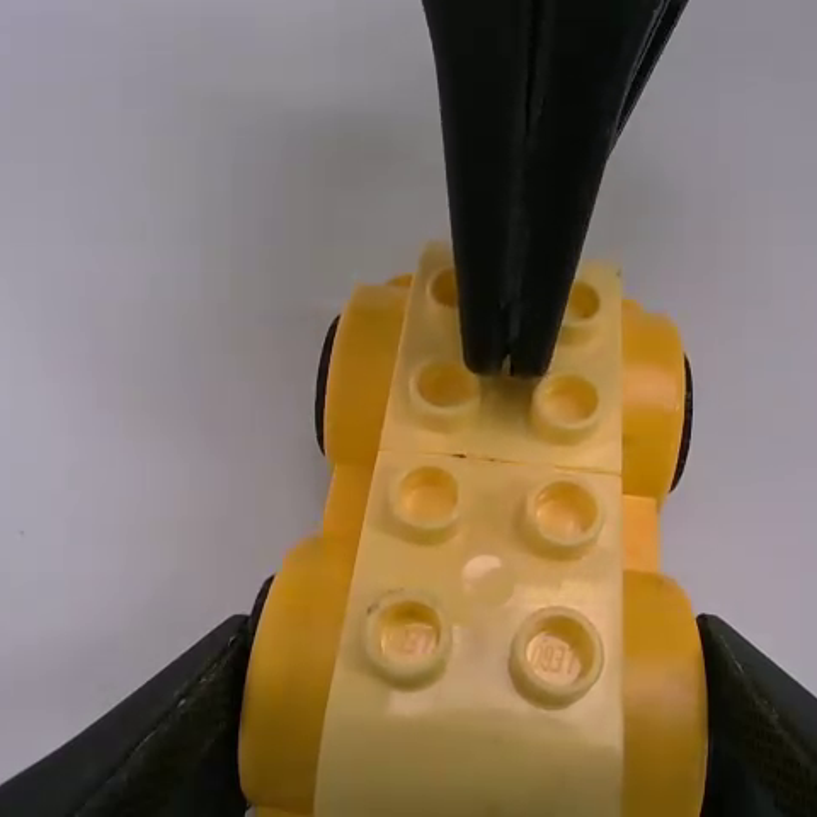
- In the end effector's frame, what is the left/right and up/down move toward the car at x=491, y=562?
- 0.3 centimeters right; 2.4 centimeters up
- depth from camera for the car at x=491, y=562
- 7.6 centimeters
